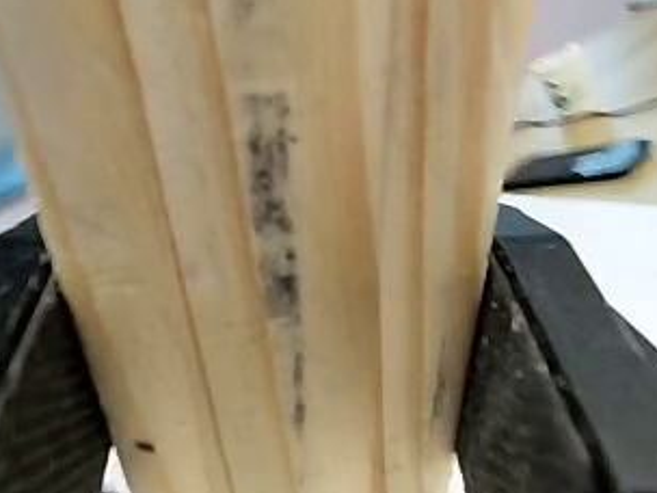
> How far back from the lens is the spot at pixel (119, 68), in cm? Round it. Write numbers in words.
five centimetres
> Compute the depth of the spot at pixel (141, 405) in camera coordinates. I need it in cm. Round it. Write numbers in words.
seven centimetres
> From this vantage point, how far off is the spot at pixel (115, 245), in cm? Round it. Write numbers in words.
six centimetres
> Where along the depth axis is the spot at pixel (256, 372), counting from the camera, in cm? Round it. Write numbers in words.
seven centimetres
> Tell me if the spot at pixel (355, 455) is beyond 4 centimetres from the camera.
yes
